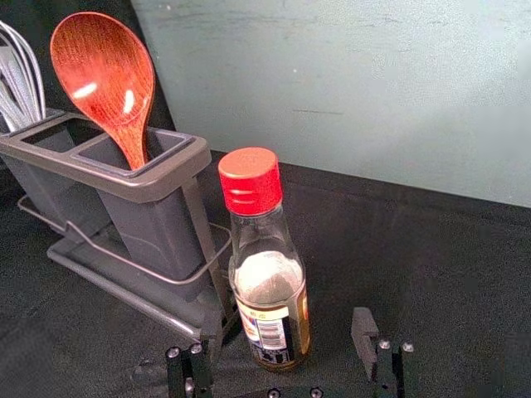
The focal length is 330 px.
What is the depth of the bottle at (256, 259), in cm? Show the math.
Real span ≈ 4.1 cm
Endpoints: (229, 262), (298, 255)
Span in pixels = √((298 − 229)² + (262 − 255)²) = 69 px
Distance = focal length × real span ÷ span in pixels = 330 × 4.1 ÷ 69 = 19.6 cm
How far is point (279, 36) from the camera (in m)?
0.708
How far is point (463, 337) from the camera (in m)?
0.252
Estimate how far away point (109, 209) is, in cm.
23.3
